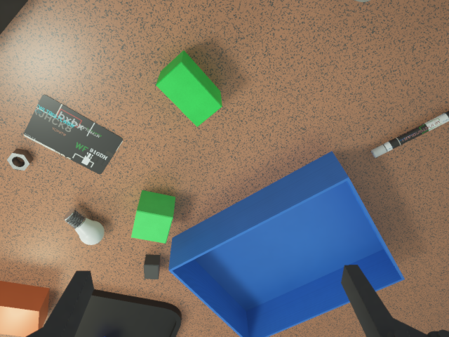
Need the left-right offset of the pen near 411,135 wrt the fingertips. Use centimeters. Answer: right by 20.9
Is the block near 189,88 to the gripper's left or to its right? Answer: left
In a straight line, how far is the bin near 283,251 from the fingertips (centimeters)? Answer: 32.4
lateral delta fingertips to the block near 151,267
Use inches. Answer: left by 3.1
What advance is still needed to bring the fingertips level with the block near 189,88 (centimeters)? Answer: 18.4
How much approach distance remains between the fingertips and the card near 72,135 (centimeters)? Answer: 23.0
